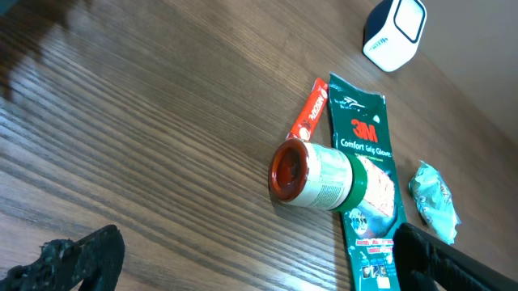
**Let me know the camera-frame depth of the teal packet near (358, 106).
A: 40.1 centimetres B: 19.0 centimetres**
A: 40.1 centimetres

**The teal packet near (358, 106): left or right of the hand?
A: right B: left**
A: right

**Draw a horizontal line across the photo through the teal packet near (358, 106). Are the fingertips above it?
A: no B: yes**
A: no

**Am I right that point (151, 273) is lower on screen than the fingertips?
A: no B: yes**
B: yes

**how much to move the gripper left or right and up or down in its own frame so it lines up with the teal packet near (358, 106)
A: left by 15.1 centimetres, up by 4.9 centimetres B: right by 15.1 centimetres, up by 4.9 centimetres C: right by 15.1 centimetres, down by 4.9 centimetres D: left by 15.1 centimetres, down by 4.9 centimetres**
C: right by 15.1 centimetres, down by 4.9 centimetres

